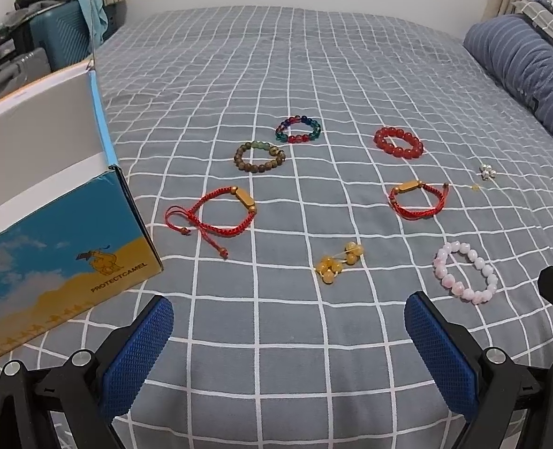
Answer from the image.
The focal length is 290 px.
Assess if point column 490, row 112 is at a larger distance from the camera than point column 425, row 284. Write 1 for yes and 0 for no.
Answer:
1
Estimate, in the real 3D scene, the distance from point column 531, row 267 to point column 516, row 103. In centimeters, please. A rough figure will do.
Answer:
76 centimetres
Between point column 238, row 224 and point column 294, row 114, which is further from where the shot was taken?
Answer:
Point column 294, row 114
Which is closest to the camera between point column 531, row 267 and point column 516, row 103?
Answer:
Point column 531, row 267
Point column 415, row 115 — depth in centimeters? A rough figure will do.
Answer:
45 centimetres
